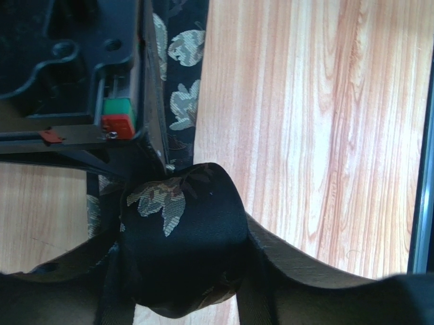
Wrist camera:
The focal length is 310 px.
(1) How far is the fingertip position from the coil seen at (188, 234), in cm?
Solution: 5.0 cm
